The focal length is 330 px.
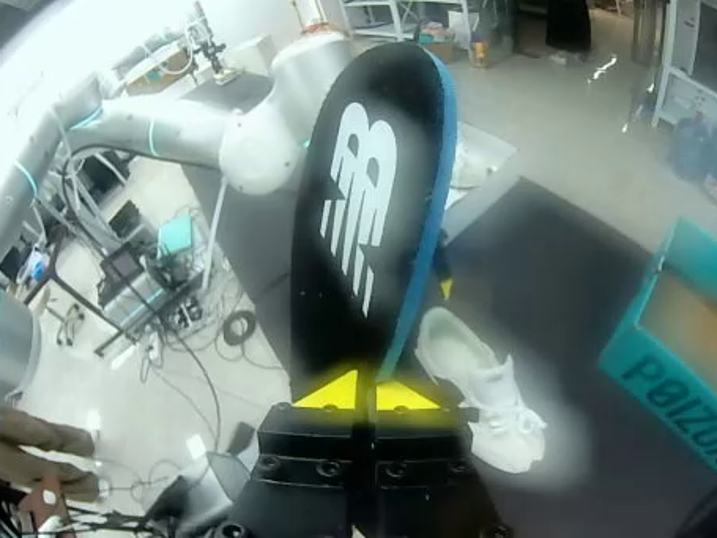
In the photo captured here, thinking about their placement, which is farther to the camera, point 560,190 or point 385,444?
point 560,190

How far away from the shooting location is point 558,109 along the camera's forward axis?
211.3cm

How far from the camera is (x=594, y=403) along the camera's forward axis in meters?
0.41

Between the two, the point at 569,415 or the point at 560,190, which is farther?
the point at 560,190

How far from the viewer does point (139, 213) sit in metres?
2.07

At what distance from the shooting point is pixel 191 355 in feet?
5.33

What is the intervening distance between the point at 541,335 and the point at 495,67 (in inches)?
129.12

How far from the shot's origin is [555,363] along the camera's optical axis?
479 mm

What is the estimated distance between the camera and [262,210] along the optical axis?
91.4cm

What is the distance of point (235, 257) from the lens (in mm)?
830

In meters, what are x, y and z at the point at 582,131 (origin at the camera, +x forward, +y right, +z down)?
(1.903, 1.657, -0.999)

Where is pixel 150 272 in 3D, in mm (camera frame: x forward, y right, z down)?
(1697, -1232, 33)

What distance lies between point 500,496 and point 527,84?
3167 mm

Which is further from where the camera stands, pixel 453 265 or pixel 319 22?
pixel 319 22

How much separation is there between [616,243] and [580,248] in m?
0.10

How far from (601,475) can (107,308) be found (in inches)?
89.47

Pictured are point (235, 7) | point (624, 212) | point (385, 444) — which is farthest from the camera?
point (235, 7)

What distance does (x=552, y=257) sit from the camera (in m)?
0.59

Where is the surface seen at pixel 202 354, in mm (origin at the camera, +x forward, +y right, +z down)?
(1619, -841, 465)

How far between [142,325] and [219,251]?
0.72m

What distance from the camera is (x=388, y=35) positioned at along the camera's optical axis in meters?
3.67

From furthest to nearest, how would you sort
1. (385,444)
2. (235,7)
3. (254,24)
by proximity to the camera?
1. (254,24)
2. (235,7)
3. (385,444)

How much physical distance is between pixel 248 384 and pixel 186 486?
0.63 meters
